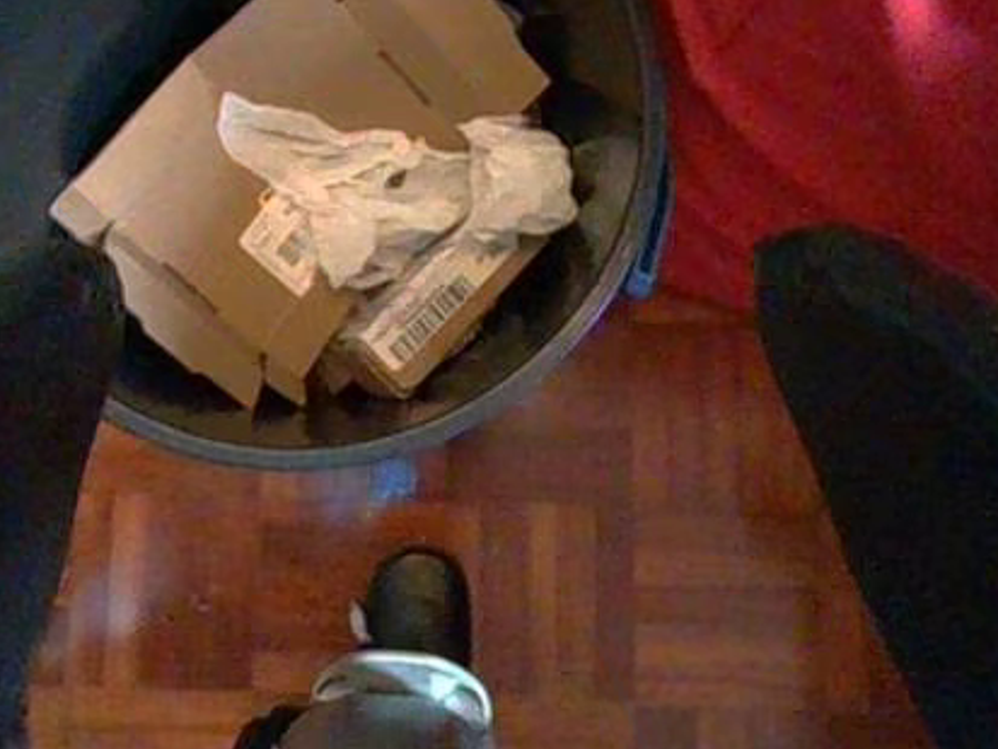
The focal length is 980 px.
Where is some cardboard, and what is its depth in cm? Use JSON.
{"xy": [399, 47], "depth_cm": 51.7}
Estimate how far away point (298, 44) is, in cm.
52.5
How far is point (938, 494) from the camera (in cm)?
7.3
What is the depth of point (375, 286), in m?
0.565
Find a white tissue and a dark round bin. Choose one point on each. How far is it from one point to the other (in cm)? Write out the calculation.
White tissue: at (378, 192), depth ≈ 54.0 cm
Dark round bin: at (61, 42), depth ≈ 46.5 cm
Gap across the image ≈ 16.2 cm
Depth gap = 54.0 - 46.5 = 7.5 cm
Total distance = √(gap across the image² + depth gap²) = √(16.2² + 7.5²) = 17.9 cm
